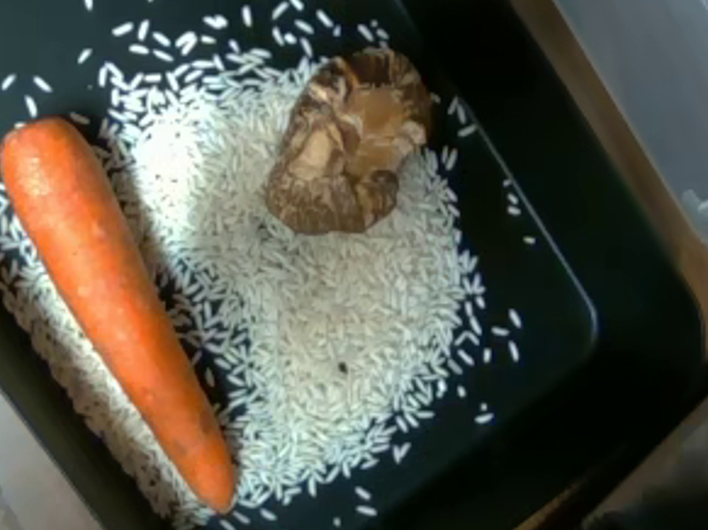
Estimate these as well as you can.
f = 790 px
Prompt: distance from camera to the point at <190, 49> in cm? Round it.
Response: 25 cm, roughly.

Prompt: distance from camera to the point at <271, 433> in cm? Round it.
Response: 27 cm, roughly.

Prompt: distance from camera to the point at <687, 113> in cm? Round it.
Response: 27 cm, roughly.

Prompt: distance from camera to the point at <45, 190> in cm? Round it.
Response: 21 cm, roughly.

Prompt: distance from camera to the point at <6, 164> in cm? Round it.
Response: 21 cm, roughly.

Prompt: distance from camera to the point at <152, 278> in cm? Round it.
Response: 25 cm, roughly.

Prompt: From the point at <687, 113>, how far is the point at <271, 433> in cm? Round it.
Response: About 17 cm, straight-line.

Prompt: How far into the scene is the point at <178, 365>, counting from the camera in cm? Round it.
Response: Roughly 24 cm.

